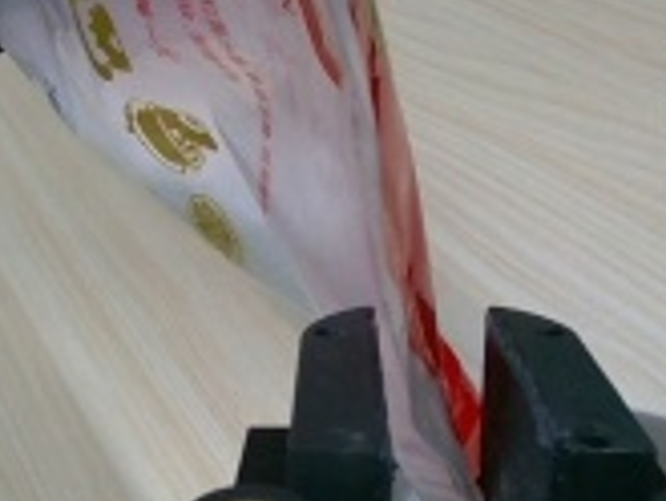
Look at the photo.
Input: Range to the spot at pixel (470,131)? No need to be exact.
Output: 16 inches
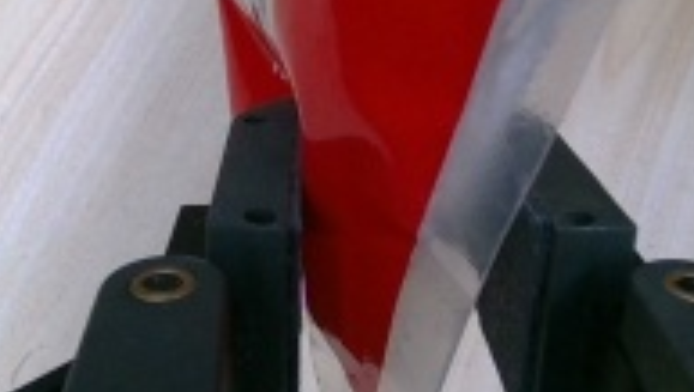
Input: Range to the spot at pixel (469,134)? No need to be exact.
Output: 3 inches
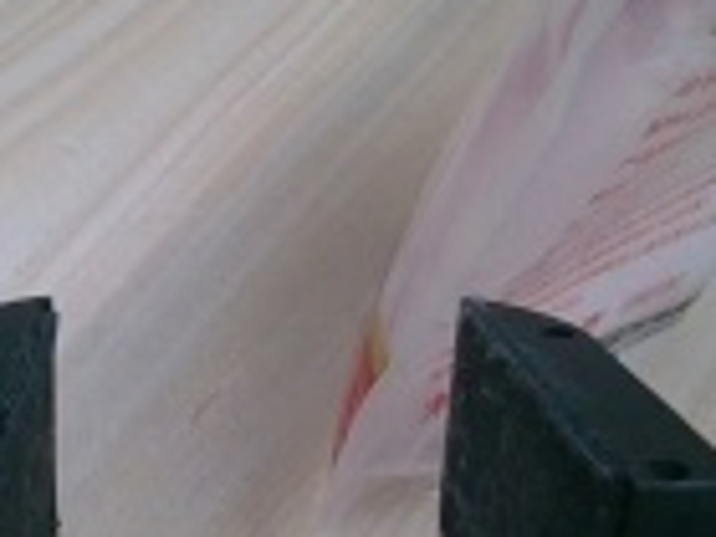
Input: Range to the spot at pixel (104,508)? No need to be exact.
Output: 7 inches
